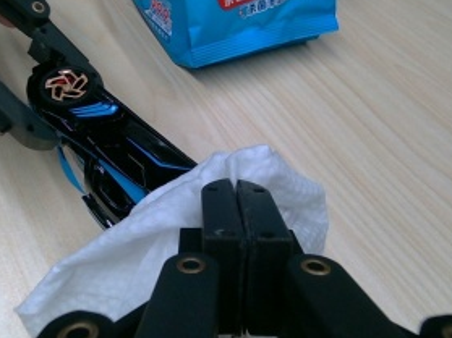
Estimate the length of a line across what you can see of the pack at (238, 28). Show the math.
Actual size ~ 12.7 cm
Opposite edges: (151, 28), (337, 28)
Size in the image = 337 - 151 = 186 px
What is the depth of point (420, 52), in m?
0.27
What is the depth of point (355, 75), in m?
0.25
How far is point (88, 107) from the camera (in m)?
0.15
